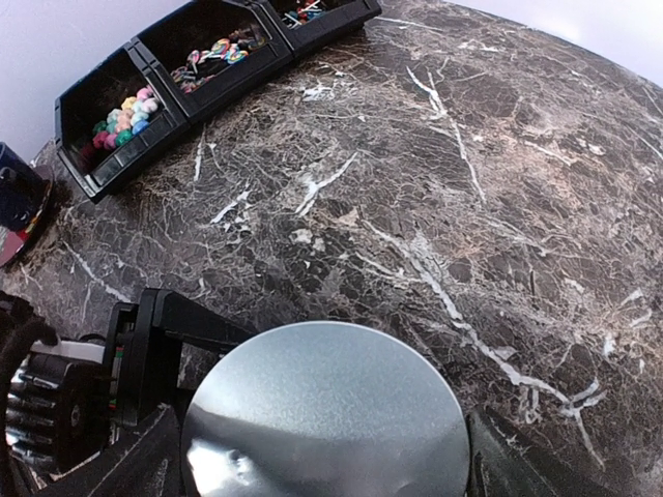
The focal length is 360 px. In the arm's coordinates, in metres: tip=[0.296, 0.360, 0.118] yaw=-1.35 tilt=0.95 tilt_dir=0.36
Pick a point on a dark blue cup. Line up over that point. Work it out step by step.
Dark blue cup: pixel (22, 185)
Going straight down, the gripper lands at: (323, 429)
Offset right in the image ≈ -0.372 m
Offset up in the image ≈ 0.215 m
Image right, in the arm's axes = (cos(yaw), sin(yaw)) = (cos(-1.35), sin(-1.35)) = (0.219, -0.976)
Image up, in the arm's axes = (-sin(yaw), cos(yaw)) = (0.976, 0.219)
Move = offset right × image right + offset up × image up = -0.372 × (0.219, -0.976) + 0.215 × (0.976, 0.219) = (0.128, 0.410) m
New position = tip + move = (0.296, 0.360) + (0.128, 0.410) = (0.424, 0.770) m
Distance to move = √(0.128² + 0.410²) = 0.430 m
Lined up to begin with (within 0.02 m)? 0.430 ≥ 0.02, so no
